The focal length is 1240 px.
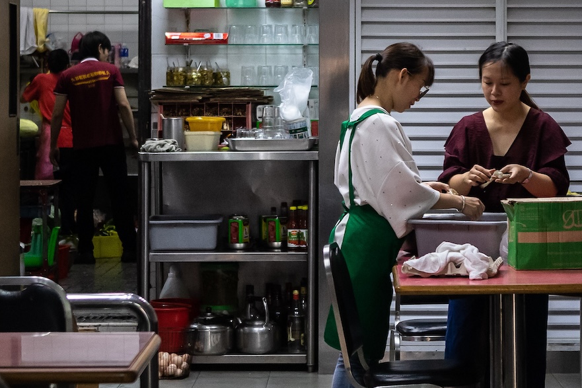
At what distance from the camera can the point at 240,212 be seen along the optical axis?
316 inches

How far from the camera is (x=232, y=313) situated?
781cm

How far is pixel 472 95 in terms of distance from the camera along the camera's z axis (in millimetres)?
7575

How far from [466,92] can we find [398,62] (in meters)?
2.75

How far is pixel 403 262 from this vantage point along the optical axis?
457 cm

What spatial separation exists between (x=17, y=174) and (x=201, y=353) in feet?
7.39

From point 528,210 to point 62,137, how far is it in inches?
290

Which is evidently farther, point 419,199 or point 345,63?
point 345,63

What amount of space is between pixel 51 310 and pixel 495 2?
174 inches

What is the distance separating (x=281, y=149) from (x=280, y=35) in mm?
869

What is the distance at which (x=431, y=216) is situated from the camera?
4.80 m

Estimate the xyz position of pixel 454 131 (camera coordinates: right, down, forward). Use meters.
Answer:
(0.72, -0.27, 5.47)

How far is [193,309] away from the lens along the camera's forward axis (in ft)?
25.4

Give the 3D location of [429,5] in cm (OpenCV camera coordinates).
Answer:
(83, -113, 751)

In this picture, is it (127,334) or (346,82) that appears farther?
(346,82)

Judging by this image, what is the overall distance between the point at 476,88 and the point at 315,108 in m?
0.99

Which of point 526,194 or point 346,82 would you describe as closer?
point 526,194

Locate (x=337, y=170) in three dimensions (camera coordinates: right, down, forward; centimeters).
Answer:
(18, -9, 497)

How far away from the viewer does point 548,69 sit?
7.51 m

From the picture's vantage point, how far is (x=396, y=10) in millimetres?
7517

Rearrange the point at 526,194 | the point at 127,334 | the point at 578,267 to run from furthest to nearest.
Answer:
the point at 526,194 > the point at 578,267 > the point at 127,334

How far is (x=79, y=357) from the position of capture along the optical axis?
3.12 metres

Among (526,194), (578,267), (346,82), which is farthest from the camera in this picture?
(346,82)
